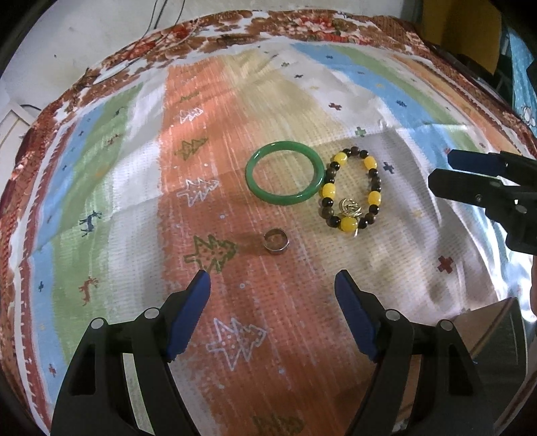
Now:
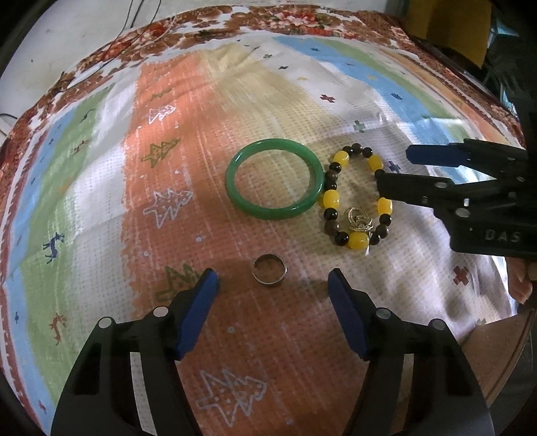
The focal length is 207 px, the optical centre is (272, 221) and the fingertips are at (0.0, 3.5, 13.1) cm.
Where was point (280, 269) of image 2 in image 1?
[284, 242]
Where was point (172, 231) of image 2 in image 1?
[201, 210]
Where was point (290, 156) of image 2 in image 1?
[298, 155]
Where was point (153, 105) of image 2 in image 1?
[183, 107]
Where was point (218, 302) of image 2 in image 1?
[233, 264]
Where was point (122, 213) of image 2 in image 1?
[158, 195]
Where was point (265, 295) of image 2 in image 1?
[271, 261]
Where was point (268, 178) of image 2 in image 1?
[280, 173]
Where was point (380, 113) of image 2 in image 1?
[381, 119]
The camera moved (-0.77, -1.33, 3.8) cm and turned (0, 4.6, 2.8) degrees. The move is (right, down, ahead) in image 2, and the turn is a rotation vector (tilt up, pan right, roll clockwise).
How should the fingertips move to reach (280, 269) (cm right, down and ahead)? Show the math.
Match in image 1: (284, 242)
Lens distortion: small
Corrected for the turn = (284, 242) rotated by (0, -4.6, -2.8) degrees = (268, 242)
Parallax in y = 242 - 269 = -27 px
Pixels from centre = 242 - 221 = 21 px
Depth = (focal length · move down - pixels from centre · move ahead) / parallax = (207 · (-1.33) - 21 · 3.8) / (-27) = (-275.31 - 79.8) / (-27) = -355.11 / (-27) = 13.2 cm
Right of the camera = (x - centre x) · depth / focal length = (280 - 272) · 13.2 / 207 = 0.5 cm
Down from the camera = (y - centre y) · depth / focal length = (269 - 221) · 13.2 / 207 = 3.1 cm
From the fingertips = (right, down, depth) - fingertips = (0.5, 3.1, 13.2) - (0.0, 3.5, 13.1) = (0.5, -0.4, 0.1) cm
Between the fingers? yes
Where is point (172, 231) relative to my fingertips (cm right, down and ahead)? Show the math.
Match in image 1: (201, 210)
Lens distortion: too large to triangulate
Depth ≈ 13.2 cm
Right of the camera ≈ -6.9 cm
Down from the camera ≈ 0.7 cm
From the fingertips = (right, down, depth) - fingertips = (-6.9, 0.7, 13.2) - (0.0, 3.5, 13.1) = (-6.9, -2.8, 0.1) cm
Between the fingers? no
